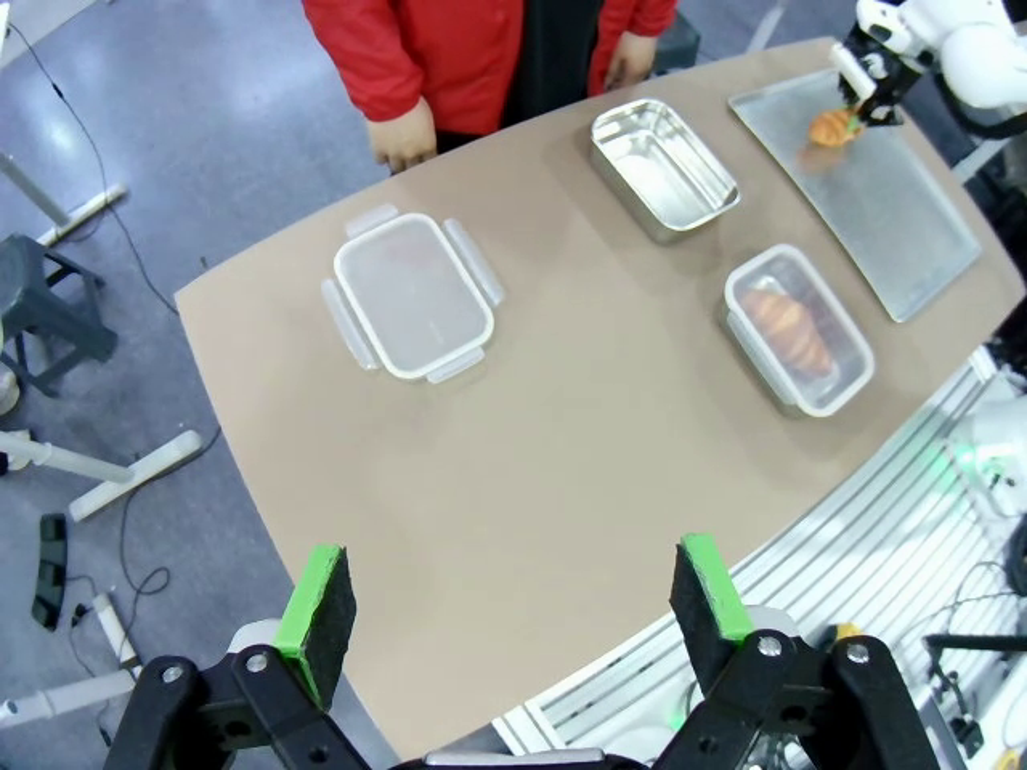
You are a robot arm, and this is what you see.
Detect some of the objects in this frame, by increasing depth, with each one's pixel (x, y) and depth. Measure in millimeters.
- clear plastic container: [820, 392]; 630 mm
- clear plastic lid: [416, 302]; 632 mm
- stainless steel container: [671, 183]; 704 mm
- silver metal tray: [889, 214]; 733 mm
- dark gray stool: [29, 270]; 1051 mm
- dark gray stool: [677, 48]; 1397 mm

